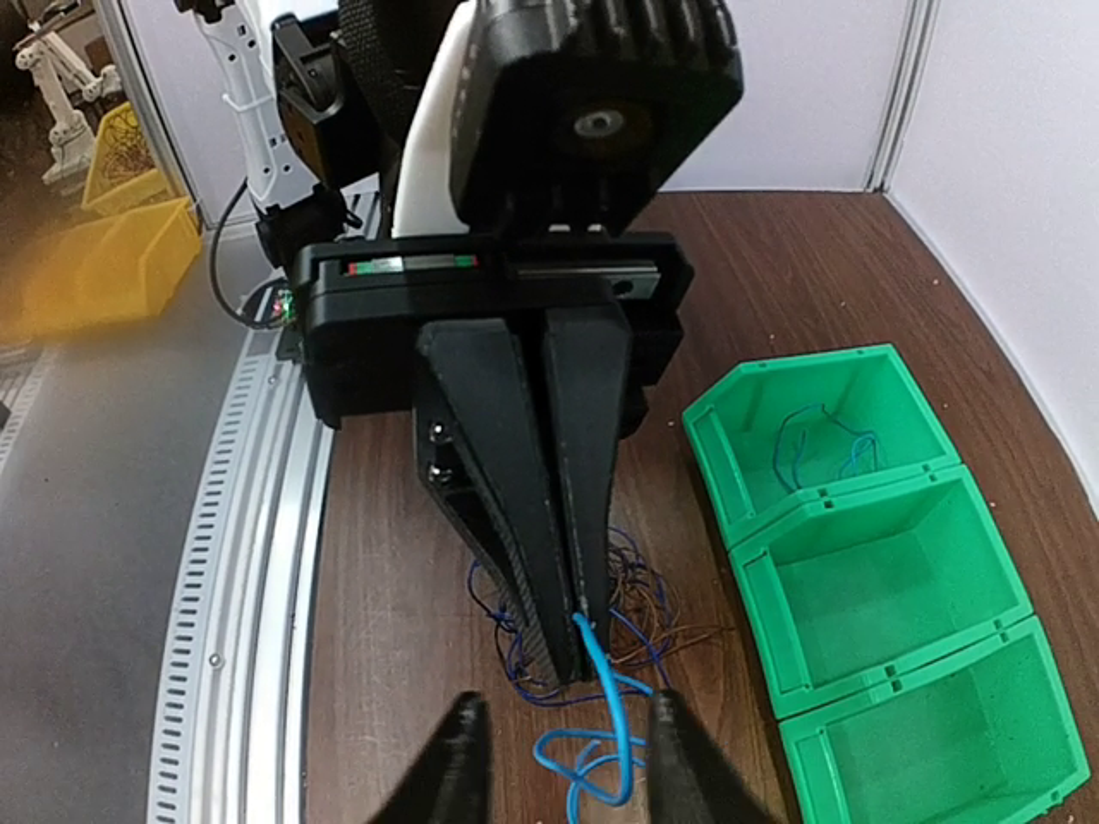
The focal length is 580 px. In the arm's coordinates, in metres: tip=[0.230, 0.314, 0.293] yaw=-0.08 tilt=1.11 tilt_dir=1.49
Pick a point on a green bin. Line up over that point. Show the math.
Green bin: at (840, 505)
Going straight down, the gripper lands at: (572, 791)
Offset right in the picture ≈ 0.174 m
Offset up in the picture ≈ 0.150 m
Picture right, in the arm's axes = (cos(yaw), sin(yaw)) = (cos(-0.08), sin(-0.08)) = (0.997, -0.080)
Picture up, in the arm's axes = (-sin(yaw), cos(yaw)) = (0.080, 0.997)
Move = offset right · picture right + offset up · picture up = 0.174 · (0.997, -0.080) + 0.150 · (0.080, 0.997) = (0.185, 0.136) m
Goal = tip + move = (0.230, 0.314) + (0.185, 0.136) = (0.415, 0.450) m
Length of the move = √(0.185² + 0.136²) = 0.230 m
Lined up before the move (within 0.02 m)? 0.230 ≥ 0.02, so no
